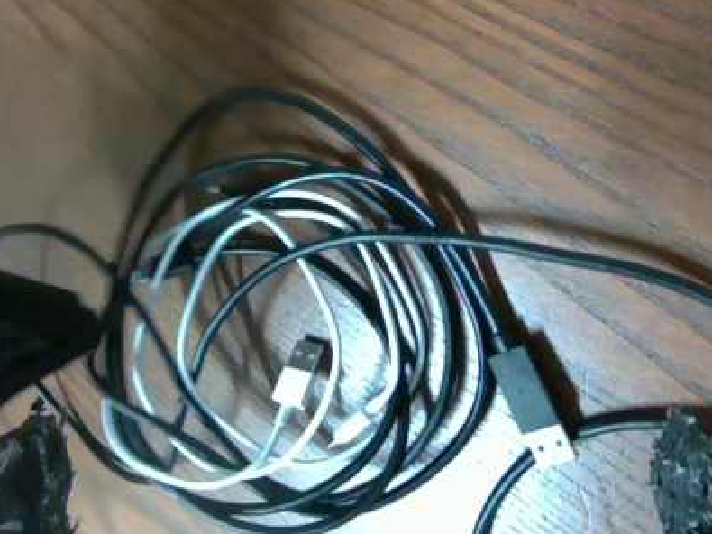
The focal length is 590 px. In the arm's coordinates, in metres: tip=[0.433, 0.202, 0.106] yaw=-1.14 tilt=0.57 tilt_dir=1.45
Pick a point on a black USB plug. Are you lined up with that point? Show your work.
Black USB plug: pixel (527, 395)
Spot straight below the gripper: (519, 318)
Error right in the picture ≈ 0.006 m
Error up in the picture ≈ -0.024 m
Picture right, in the arm's axes = (cos(yaw), sin(yaw)) = (cos(-1.14), sin(-1.14)) = (0.418, -0.909)
Picture up, in the arm's axes = (-sin(yaw), cos(yaw)) = (0.909, 0.418)
Move = error right · picture right + error up · picture up = 0.006 · (0.418, -0.909) + (-0.024) · (0.909, 0.418) = (-0.019, -0.015) m
Target = tip + move = (0.433, 0.202) + (-0.019, -0.015) = (0.414, 0.187) m
Length of the move = √((-0.019)² + (-0.015)²) = 0.024 m
Lined up (within 0.02 m)? 0.024 ≥ 0.02, so no
